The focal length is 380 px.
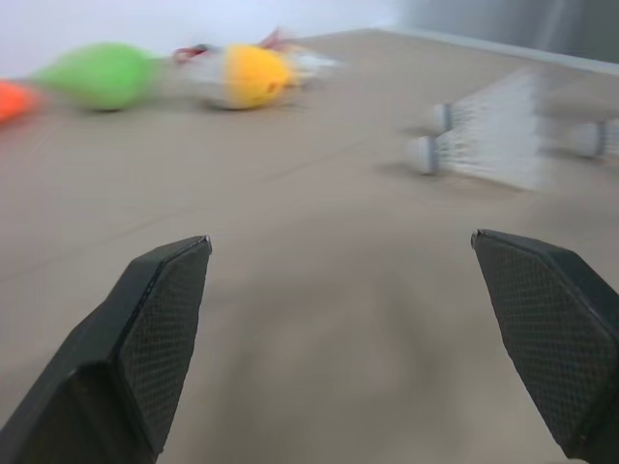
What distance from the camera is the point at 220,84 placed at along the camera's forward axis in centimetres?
35.6

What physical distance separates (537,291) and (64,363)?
84 mm

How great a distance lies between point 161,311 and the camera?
0.070 m

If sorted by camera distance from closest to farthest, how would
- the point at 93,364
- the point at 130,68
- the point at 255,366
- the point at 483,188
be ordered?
the point at 93,364 → the point at 255,366 → the point at 483,188 → the point at 130,68

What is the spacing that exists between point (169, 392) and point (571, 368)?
2.89 inches

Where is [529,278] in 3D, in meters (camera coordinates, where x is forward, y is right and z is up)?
(0.078, 0.045, -0.010)

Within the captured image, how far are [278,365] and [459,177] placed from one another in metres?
0.198

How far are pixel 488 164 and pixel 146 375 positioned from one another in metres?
0.254

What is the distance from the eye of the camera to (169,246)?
0.294 feet

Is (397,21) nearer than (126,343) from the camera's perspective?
No

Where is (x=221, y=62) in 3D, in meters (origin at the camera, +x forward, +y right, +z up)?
(0.347, -0.081, 0.156)

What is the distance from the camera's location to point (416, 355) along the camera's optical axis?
0.143 m

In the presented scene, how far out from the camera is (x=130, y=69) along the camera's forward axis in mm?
358

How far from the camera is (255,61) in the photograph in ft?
1.145

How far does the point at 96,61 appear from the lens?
33.7 cm

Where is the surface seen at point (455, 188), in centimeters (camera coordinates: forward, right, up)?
(27.1, 10.3, 3.1)

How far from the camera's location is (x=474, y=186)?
0.271 metres

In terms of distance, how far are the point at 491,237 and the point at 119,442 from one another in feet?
0.296

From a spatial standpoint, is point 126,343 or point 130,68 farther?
point 130,68

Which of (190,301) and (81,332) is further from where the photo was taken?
(190,301)

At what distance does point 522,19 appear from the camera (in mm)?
936

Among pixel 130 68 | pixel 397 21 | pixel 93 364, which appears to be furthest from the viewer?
pixel 397 21
